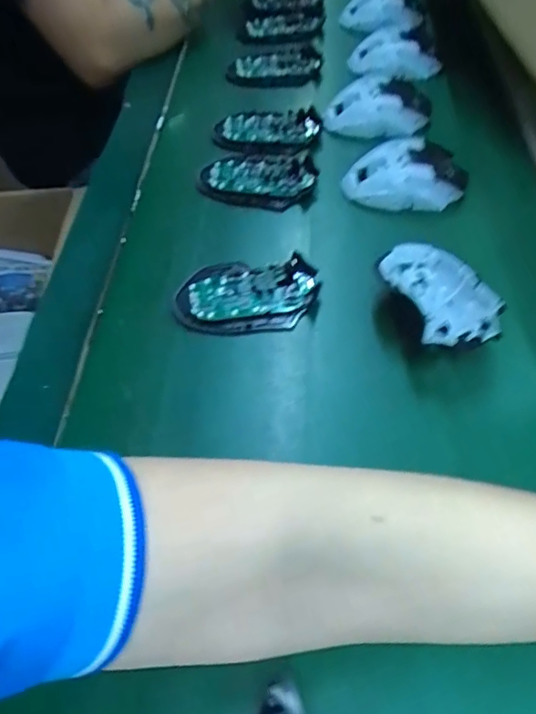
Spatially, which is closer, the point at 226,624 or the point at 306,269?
the point at 226,624

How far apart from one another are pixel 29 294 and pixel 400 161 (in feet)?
2.068

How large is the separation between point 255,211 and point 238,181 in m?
0.041

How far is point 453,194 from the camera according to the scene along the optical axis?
0.480 m

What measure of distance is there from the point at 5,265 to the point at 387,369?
2.362 ft

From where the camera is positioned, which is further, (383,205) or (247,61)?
(247,61)

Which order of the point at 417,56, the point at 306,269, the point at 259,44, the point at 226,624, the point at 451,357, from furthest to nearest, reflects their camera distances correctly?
the point at 259,44, the point at 417,56, the point at 306,269, the point at 451,357, the point at 226,624

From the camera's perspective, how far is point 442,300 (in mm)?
408

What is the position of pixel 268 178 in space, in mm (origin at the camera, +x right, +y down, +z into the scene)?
(0, -174, 497)

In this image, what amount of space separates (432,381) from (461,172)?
0.229 m

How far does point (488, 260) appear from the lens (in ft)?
1.450

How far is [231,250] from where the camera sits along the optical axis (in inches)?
17.48

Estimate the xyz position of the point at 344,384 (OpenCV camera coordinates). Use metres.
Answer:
(0.059, 0.021, 0.394)

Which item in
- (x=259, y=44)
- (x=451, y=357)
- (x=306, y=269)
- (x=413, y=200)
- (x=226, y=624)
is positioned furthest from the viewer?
(x=259, y=44)

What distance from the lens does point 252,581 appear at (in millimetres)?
155

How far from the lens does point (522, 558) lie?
0.167 metres

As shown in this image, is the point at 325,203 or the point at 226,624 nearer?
the point at 226,624

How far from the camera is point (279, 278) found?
0.421 m

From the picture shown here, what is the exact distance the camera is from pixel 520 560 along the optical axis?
0.167 meters

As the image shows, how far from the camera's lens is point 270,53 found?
62.7 centimetres

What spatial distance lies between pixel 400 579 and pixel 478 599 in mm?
30

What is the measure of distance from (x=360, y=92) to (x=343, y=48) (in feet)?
0.536

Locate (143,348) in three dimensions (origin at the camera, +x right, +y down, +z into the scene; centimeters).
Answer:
(-10.1, -0.7, 41.3)
